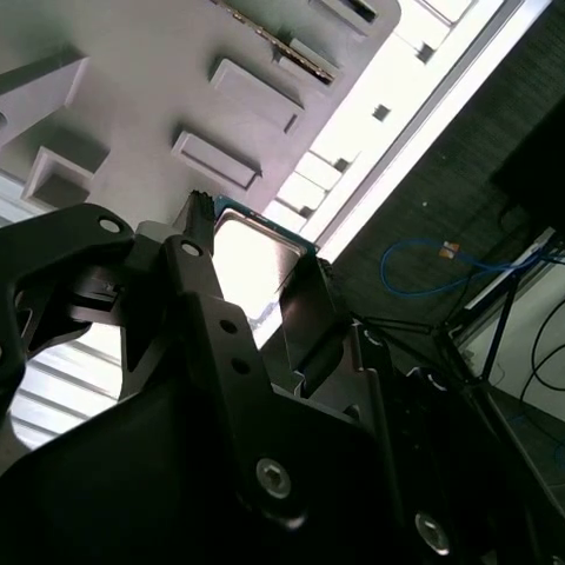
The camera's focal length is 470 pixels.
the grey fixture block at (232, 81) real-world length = 6cm
